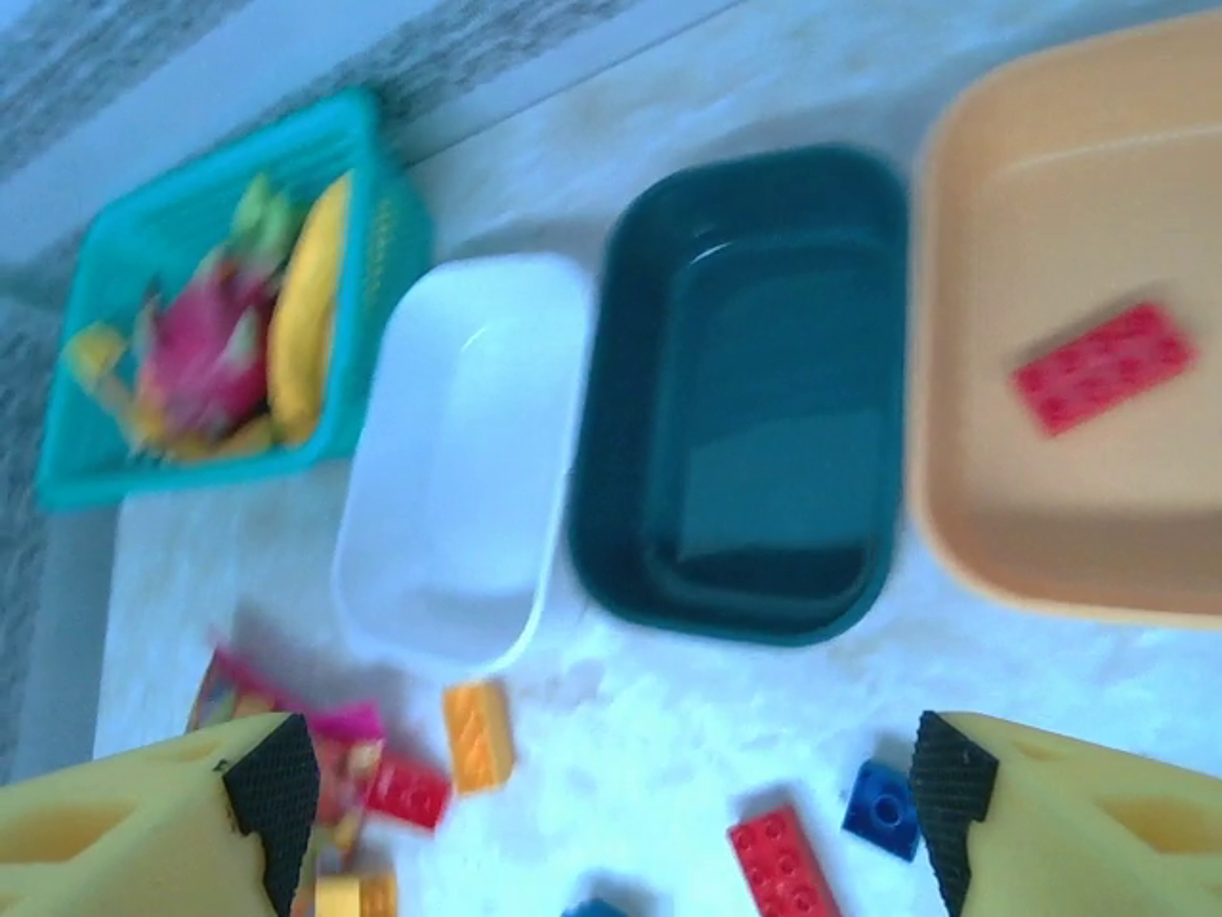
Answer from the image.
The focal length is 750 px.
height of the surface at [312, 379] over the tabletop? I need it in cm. 5.0 cm
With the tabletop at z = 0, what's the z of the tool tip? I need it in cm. 30.7 cm
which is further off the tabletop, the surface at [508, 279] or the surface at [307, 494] The surface at [508, 279]
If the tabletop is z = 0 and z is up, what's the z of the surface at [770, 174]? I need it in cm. 5.7 cm
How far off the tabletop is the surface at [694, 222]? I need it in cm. 3.3 cm
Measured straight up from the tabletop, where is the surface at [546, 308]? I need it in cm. 2.2 cm
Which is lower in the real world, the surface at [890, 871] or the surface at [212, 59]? The surface at [890, 871]
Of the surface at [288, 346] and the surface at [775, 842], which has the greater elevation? The surface at [288, 346]
